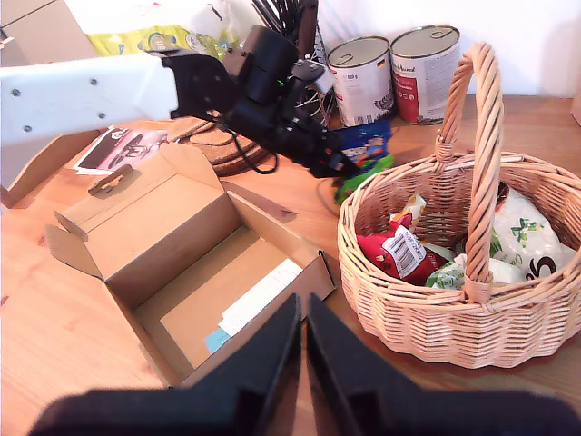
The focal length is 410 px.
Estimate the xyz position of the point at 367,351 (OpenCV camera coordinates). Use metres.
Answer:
(0.016, 0.030, 0.093)

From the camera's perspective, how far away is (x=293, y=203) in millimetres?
607

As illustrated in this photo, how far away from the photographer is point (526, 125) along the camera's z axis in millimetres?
588

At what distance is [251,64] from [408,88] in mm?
284

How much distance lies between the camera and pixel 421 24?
636mm

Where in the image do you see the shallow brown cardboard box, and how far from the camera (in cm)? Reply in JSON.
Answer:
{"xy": [182, 246], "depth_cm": 54.2}

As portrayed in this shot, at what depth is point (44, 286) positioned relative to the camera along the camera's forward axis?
0.632 metres

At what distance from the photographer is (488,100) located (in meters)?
0.233

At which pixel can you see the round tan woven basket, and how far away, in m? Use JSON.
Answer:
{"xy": [454, 318], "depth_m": 0.302}

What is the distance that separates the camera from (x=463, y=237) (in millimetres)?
433

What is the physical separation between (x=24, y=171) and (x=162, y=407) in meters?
1.004

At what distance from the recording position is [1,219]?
2.720 feet

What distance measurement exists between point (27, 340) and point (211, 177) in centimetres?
33.0

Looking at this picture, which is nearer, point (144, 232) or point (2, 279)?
point (144, 232)

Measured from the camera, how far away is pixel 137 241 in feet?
1.865

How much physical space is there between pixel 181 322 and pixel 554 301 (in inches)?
15.31

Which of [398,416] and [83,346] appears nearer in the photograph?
[398,416]

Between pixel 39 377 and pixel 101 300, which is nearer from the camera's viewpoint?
pixel 39 377

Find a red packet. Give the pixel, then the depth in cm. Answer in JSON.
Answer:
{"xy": [395, 255], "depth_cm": 35.1}

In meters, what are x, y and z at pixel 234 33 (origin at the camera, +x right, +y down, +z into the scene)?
(-0.116, -0.349, 0.770)
